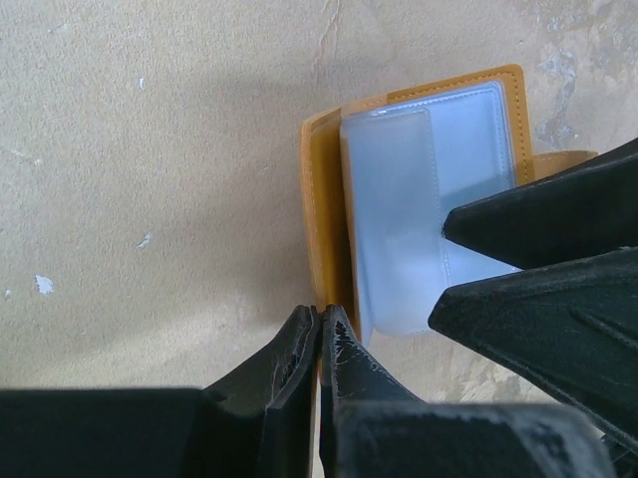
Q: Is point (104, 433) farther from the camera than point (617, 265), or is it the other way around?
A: Point (617, 265).
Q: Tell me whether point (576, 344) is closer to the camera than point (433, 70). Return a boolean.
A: True
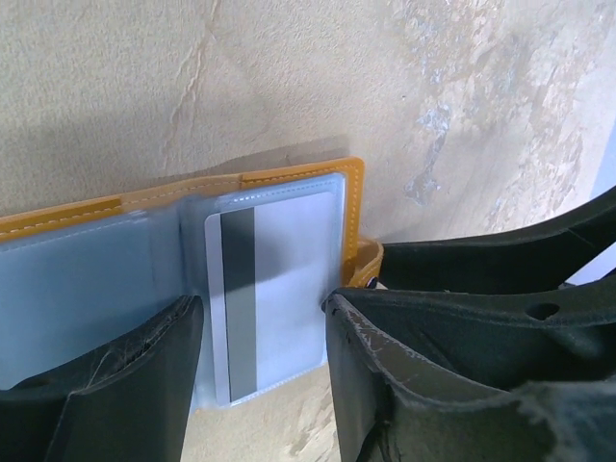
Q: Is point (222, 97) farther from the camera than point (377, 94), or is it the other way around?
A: Point (377, 94).
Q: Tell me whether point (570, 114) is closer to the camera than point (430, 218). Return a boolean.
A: False
